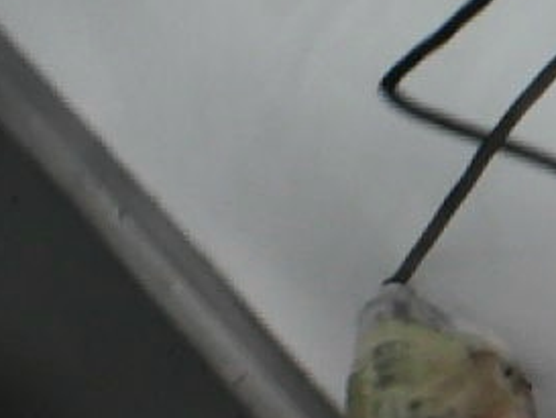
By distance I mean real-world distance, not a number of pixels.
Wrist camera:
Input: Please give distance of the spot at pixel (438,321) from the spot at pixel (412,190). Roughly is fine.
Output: 3cm
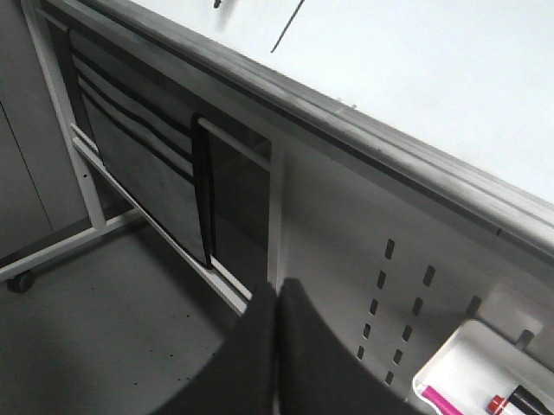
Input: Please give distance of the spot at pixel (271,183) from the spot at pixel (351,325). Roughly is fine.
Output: 19cm
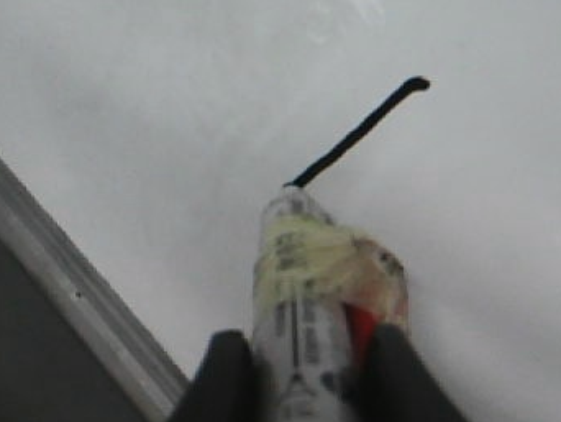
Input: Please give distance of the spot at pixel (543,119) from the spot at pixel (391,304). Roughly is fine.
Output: 6cm
